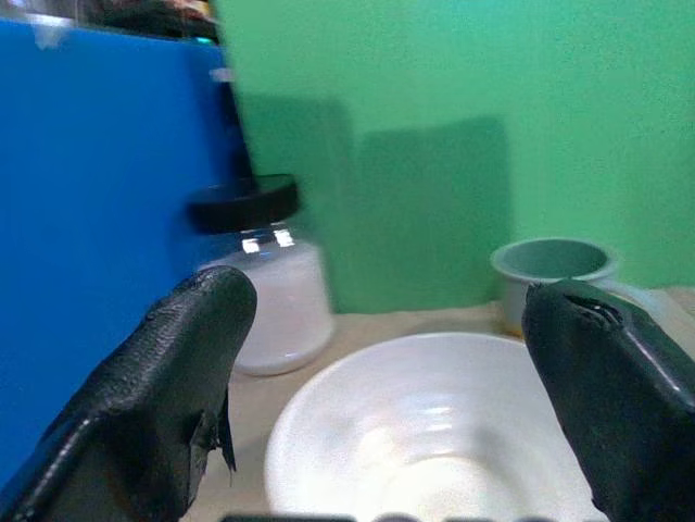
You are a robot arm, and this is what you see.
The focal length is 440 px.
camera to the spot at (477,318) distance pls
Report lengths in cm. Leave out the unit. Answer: 43.8
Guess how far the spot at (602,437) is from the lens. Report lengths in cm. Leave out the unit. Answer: 7.2
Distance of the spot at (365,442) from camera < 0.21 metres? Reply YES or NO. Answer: NO
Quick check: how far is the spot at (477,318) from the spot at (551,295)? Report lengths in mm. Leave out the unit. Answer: 363
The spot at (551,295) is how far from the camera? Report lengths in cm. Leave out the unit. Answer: 8.8
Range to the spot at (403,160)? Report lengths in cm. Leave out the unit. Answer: 41.5
